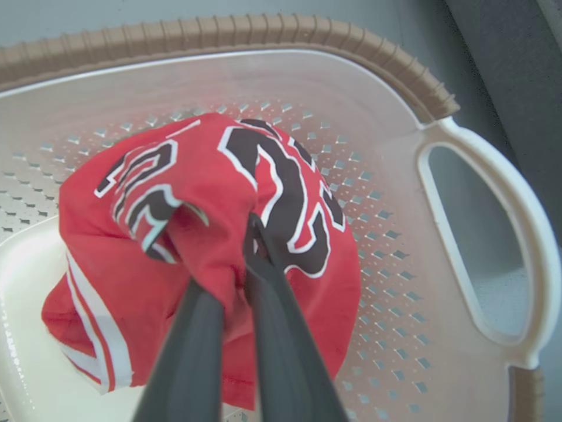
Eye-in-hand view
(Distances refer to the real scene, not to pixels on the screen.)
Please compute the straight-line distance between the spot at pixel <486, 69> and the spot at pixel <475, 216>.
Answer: My estimate is 15.4 cm.
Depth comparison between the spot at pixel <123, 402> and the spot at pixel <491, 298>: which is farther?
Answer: Probably the spot at pixel <491, 298>.
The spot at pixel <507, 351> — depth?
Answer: About 13.3 cm.
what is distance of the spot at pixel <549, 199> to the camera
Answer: The spot at pixel <549, 199> sits about 29.9 cm away.
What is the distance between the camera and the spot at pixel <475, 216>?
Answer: 33.7 cm, roughly.
